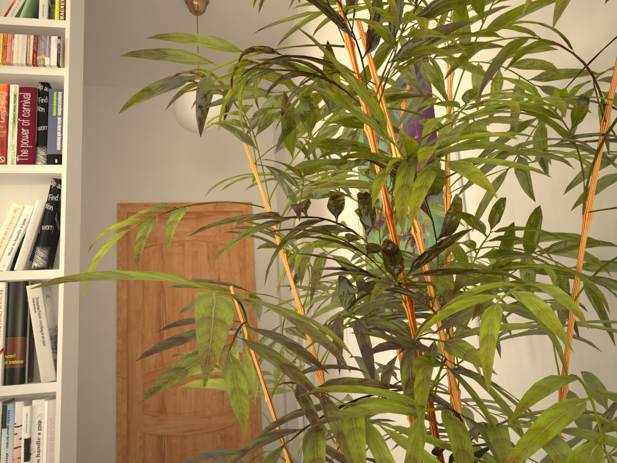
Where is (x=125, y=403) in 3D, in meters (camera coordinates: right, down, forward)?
(-1.18, 1.13, 3.45)

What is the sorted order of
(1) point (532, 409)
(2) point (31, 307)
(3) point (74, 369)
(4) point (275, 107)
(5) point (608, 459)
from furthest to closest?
(3) point (74, 369) > (2) point (31, 307) > (1) point (532, 409) > (4) point (275, 107) > (5) point (608, 459)

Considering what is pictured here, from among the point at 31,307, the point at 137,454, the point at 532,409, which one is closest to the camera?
the point at 532,409

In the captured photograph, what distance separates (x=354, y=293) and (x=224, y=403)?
10.7 feet

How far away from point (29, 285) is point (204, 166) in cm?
225

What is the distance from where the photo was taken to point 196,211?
3.79 m

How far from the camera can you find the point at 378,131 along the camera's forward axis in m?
0.47

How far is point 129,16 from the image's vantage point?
3.03 meters

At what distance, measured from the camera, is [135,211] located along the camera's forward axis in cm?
370

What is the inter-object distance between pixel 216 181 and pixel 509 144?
3.00 metres

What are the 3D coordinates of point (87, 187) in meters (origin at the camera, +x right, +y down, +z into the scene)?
(-1.52, -0.28, 3.68)

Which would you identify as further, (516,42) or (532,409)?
(532,409)

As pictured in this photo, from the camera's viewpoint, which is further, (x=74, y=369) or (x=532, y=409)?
(x=74, y=369)

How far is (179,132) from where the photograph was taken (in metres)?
3.90

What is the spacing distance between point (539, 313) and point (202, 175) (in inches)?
143

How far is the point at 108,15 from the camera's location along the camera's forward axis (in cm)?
302

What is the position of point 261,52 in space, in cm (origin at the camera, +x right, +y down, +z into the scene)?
(-5, -20, 60)

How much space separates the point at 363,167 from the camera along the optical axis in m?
1.94

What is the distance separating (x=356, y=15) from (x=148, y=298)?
7.94 feet

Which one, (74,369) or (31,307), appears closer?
(31,307)

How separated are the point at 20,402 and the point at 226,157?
252cm

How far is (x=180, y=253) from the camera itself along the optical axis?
3742 millimetres

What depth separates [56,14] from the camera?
192cm
